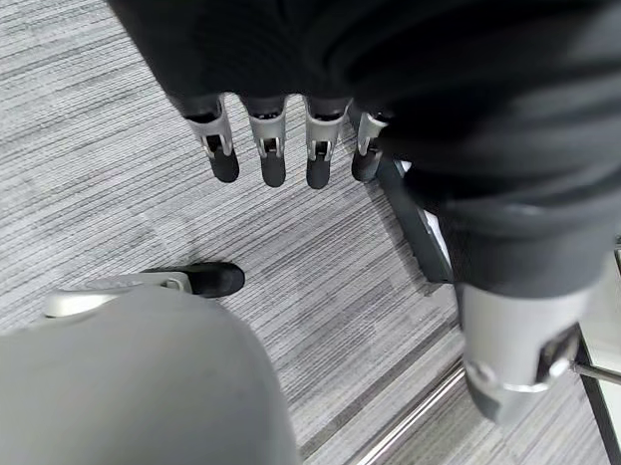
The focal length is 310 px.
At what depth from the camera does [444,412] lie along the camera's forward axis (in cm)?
79.9

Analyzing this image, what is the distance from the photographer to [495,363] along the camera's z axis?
2.69 inches

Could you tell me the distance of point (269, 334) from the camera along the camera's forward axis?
65.4 cm

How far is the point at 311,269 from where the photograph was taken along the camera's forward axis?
0.695 metres

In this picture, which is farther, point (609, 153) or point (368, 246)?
point (368, 246)

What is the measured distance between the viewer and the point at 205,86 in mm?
82

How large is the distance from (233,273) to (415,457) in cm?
66.1

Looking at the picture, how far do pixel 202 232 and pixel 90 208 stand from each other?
0.187 meters

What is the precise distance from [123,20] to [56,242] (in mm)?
618

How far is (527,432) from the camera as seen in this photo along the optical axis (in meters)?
0.905

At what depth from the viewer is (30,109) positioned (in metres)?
0.541

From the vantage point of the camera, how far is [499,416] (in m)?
0.080

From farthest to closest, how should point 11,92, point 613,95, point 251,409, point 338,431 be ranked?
point 338,431 → point 11,92 → point 251,409 → point 613,95

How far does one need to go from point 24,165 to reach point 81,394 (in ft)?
1.888

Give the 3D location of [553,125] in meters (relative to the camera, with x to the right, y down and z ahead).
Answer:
(0.030, -0.013, 0.039)

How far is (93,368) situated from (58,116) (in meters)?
0.583

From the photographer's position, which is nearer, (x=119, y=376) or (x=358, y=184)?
(x=119, y=376)

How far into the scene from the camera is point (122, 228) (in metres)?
0.573

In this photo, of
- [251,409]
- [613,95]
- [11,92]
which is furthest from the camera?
[11,92]

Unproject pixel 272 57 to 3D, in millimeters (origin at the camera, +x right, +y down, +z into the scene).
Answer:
(-7, -34, 62)

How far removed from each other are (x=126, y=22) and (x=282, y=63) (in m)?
0.032

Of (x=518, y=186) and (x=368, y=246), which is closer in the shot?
(x=518, y=186)

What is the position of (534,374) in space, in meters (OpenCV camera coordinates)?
(0.050, 0.032, 0.067)
